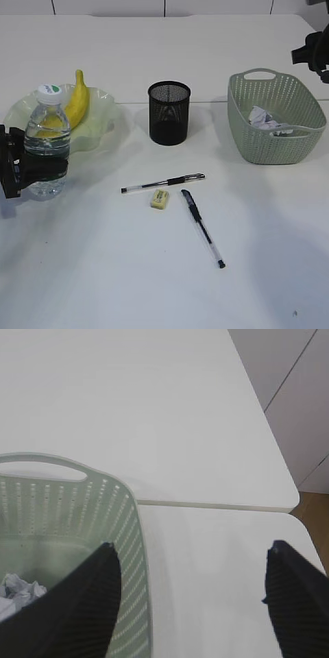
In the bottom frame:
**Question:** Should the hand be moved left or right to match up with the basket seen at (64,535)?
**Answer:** Left

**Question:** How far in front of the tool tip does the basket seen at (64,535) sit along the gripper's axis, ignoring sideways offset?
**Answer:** 17.2cm

